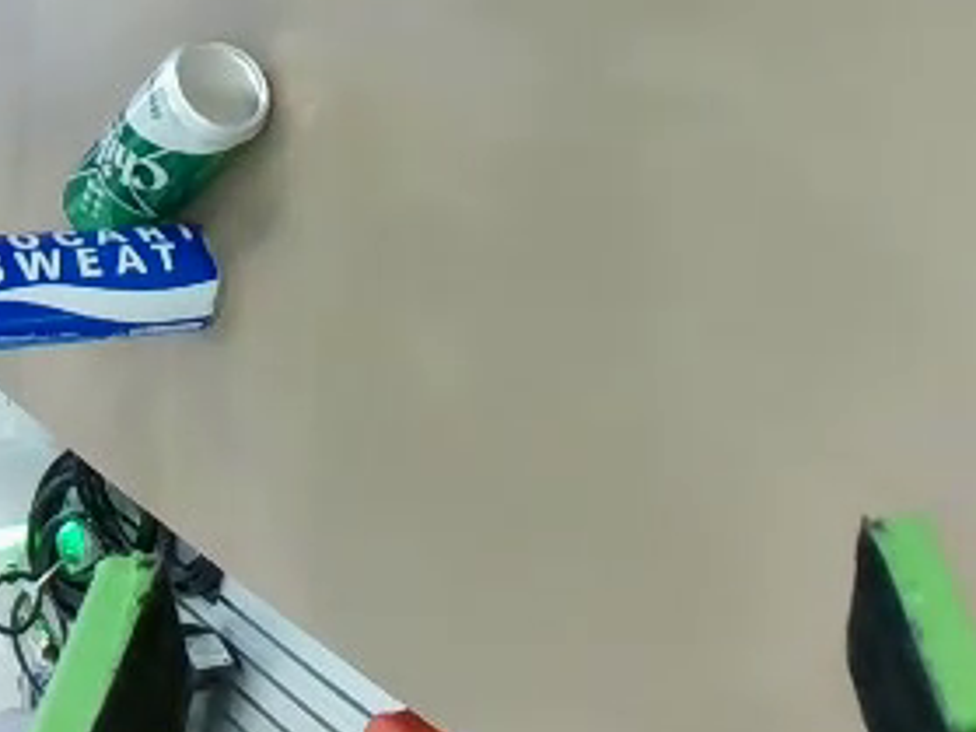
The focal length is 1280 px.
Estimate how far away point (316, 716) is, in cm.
70.4
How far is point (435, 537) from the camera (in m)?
0.440
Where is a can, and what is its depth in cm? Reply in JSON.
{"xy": [204, 103], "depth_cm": 53.7}
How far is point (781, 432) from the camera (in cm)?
32.0
